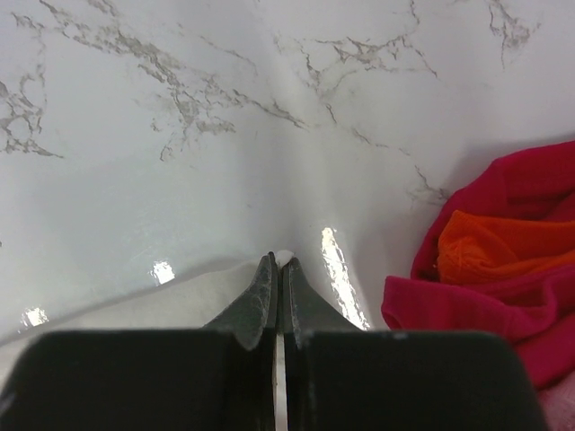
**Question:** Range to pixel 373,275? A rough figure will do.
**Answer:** 6 inches

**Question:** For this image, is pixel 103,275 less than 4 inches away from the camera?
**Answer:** No

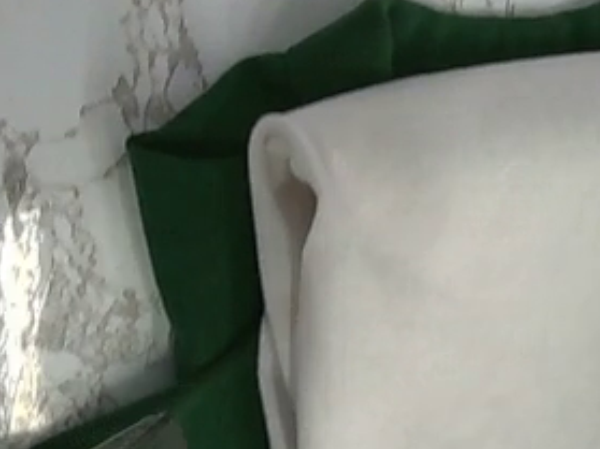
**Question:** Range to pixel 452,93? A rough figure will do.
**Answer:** 8 inches

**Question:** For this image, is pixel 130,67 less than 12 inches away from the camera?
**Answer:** Yes

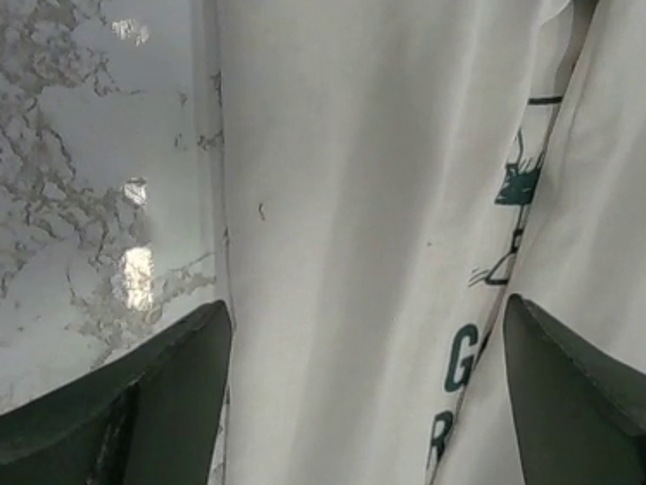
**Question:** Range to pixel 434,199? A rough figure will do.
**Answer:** 8 inches

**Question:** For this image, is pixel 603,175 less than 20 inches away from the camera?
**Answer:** Yes

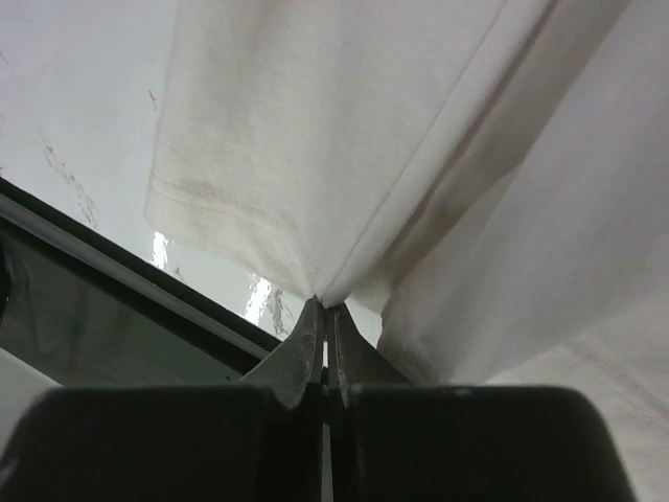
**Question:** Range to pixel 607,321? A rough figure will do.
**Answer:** 5 inches

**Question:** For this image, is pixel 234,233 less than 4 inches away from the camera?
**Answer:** No

